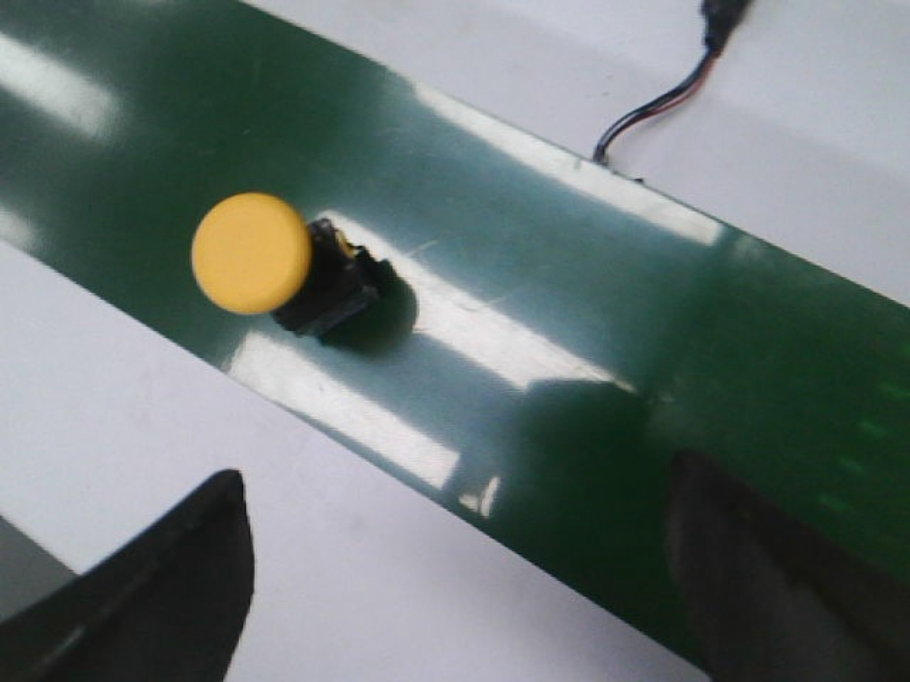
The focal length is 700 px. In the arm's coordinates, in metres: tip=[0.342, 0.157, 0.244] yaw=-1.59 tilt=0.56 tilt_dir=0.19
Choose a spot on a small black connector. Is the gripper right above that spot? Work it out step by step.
Small black connector: at (725, 24)
Spot straight below the gripper: (519, 484)
Gap right in the image: about 0.100 m
Gap up in the image: about 0.206 m
Image right, in the arm's axes = (cos(yaw), sin(yaw)) = (cos(-1.59), sin(-1.59)) = (-0.019, -1.000)
Image up, in the arm's axes = (-sin(yaw), cos(yaw)) = (1.000, -0.019)
Move = gap right * image right + gap up * image up = 0.100 * (-0.019, -1.000) + 0.206 * (1.000, -0.019) = (0.204, -0.104) m
Target = tip + move = (0.342, 0.157) + (0.204, -0.104) = (0.546, 0.053) m
Length of the move = sqrt(0.204^2 + (-0.104)^2) = 0.229 m
Lined up (within 0.02 m)? 0.229 >= 0.02, so no
